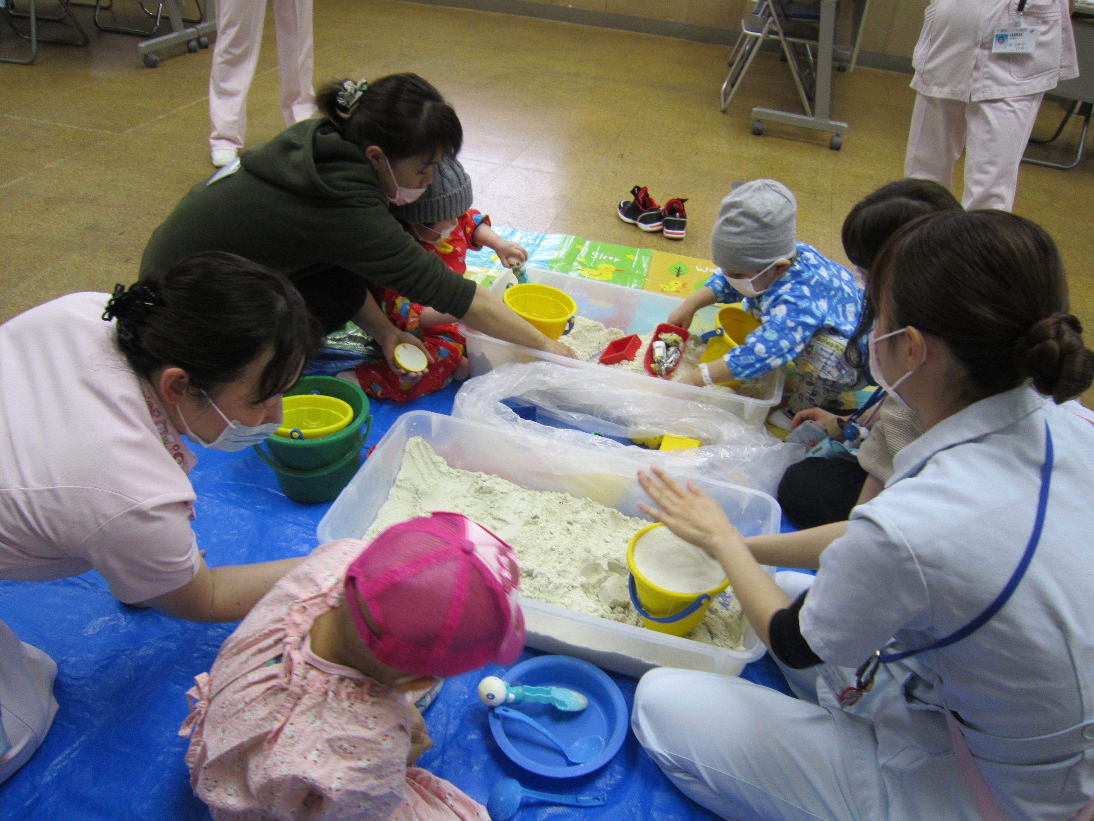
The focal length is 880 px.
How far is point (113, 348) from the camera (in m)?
1.16
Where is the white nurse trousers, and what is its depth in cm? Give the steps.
Location: (978, 143)
Edge pixels: (908, 143), (1025, 146)
Apparent size = √((1025 − 908)² + (146 − 143)²) = 117 px
Physical size ≈ 32.2 cm
Distance from the camera = focal length × physical size / apparent size = 880 × 32.2 / 117 = 242.2 cm
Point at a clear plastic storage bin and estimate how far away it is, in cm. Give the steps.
Location: (568, 479)
Edge pixels: (377, 447), (762, 644)
Apparent size = √((762 − 377)² + (644 − 447)²) = 432 px
Physical size ≈ 80.0 cm
Distance from the camera = focal length × physical size / apparent size = 880 × 80.0 / 432 = 163.0 cm
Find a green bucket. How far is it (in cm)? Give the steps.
Location: (323, 452)
Edge pixels: (293, 498), (354, 384)
Apparent size = √((354 − 293)² + (498 − 384)²) = 129 px
Physical size ≈ 23.8 cm
Distance from the camera = focal length × physical size / apparent size = 880 × 23.8 / 129 = 162.4 cm
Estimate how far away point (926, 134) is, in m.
2.57
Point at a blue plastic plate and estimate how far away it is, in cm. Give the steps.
Location: (559, 722)
Edge pixels: (498, 745), (618, 691)
Apparent size = √((618 − 498)² + (745 − 691)²) = 132 px
Physical size ≈ 20.7 cm
Distance from the camera = focal length × physical size / apparent size = 880 × 20.7 / 132 = 138.0 cm
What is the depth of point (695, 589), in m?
1.38
